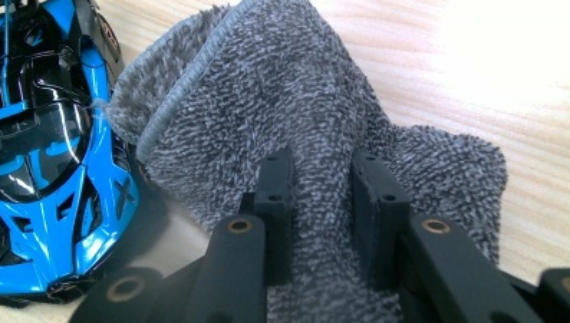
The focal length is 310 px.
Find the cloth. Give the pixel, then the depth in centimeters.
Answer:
(310, 115), 8.4 centimeters

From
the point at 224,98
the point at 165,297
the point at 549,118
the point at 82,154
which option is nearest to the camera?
the point at 165,297

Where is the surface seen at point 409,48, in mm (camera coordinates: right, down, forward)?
(67, -60, 164)

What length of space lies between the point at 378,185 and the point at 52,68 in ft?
0.436

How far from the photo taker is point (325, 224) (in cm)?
7.6

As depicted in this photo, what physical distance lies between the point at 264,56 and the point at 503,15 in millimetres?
164

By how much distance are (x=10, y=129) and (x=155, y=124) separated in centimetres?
7.0

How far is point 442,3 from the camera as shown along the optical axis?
0.178 metres

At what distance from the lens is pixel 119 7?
191mm

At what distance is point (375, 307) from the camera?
72 mm

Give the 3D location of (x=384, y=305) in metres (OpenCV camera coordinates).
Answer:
(0.023, 0.033, 0.072)

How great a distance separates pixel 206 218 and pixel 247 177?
22 mm

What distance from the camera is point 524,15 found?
0.170 meters

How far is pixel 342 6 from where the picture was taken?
0.181 m

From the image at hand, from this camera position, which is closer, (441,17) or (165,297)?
(165,297)

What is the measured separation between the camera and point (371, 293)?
73mm

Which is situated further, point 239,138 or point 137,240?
point 137,240

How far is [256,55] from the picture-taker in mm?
85
